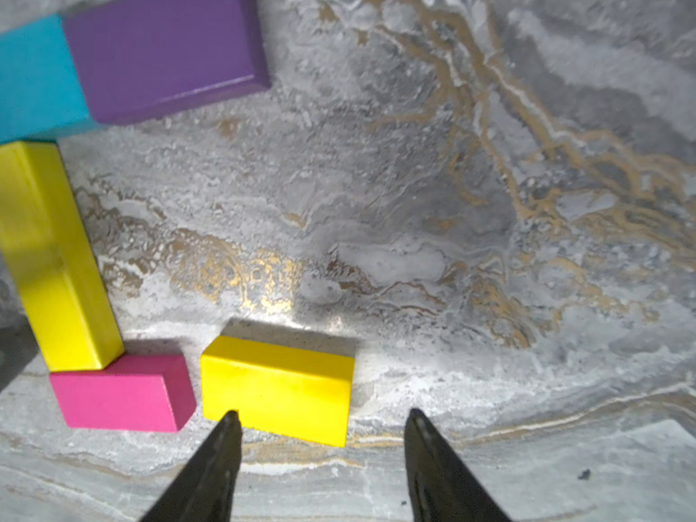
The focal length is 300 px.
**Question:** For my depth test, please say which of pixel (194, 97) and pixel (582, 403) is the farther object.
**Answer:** Pixel (582, 403)

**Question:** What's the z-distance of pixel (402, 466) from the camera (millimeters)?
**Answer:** Around 141 millimeters

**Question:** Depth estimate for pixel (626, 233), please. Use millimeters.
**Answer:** Around 107 millimeters

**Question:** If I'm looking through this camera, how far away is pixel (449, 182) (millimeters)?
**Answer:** Around 107 millimeters

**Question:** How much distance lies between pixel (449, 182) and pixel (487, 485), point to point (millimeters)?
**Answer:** Around 123 millimeters

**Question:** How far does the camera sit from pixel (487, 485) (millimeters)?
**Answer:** Around 139 millimeters

